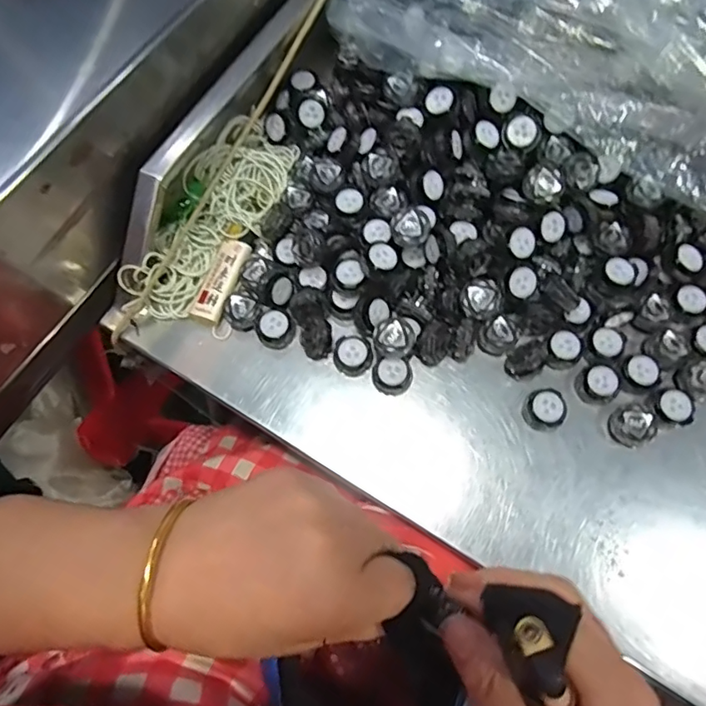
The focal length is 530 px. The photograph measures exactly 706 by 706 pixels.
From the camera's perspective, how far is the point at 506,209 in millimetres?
372

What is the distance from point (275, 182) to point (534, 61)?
205 millimetres

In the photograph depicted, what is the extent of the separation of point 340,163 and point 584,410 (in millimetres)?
256

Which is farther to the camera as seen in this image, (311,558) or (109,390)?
(109,390)

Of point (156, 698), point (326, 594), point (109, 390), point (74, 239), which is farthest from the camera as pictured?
point (109, 390)

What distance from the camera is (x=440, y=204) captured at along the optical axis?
396 millimetres

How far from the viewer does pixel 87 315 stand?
1.314 feet

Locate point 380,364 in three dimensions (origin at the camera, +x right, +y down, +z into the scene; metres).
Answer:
(0.019, 0.008, 0.368)

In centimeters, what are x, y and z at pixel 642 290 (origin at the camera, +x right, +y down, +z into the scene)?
(20.7, -4.4, 37.7)

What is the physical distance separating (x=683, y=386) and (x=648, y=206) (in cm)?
12.9

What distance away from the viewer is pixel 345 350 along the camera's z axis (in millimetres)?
370

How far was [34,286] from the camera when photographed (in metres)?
0.348

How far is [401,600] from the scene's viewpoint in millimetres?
216

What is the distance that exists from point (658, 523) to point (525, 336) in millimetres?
148

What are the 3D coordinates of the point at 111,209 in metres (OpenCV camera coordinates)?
(-0.172, -0.103, 0.377)

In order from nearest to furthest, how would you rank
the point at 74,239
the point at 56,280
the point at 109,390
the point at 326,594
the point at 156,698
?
the point at 326,594 → the point at 156,698 → the point at 56,280 → the point at 74,239 → the point at 109,390

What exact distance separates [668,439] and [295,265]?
28.7 centimetres

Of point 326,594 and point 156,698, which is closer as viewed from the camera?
point 326,594

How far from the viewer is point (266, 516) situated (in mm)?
213

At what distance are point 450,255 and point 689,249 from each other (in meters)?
0.170

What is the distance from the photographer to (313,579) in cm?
20.4

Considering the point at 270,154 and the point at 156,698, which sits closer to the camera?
the point at 156,698

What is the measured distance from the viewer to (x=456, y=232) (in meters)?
0.382
